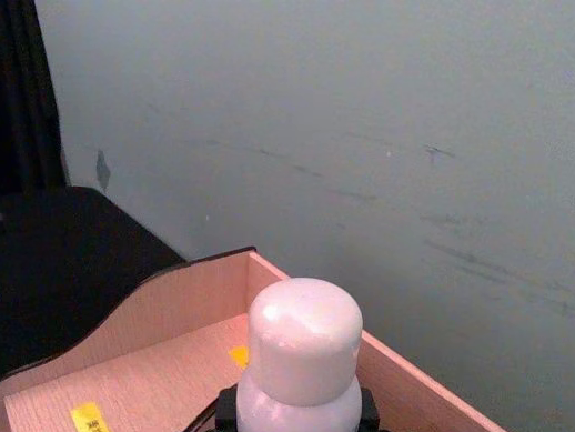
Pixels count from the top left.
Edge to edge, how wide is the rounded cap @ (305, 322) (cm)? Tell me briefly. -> The physical width of the rounded cap @ (305, 322) comes out to 3 cm.
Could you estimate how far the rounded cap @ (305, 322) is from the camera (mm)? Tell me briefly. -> The z-distance from the camera to the rounded cap @ (305, 322) is 121 mm.
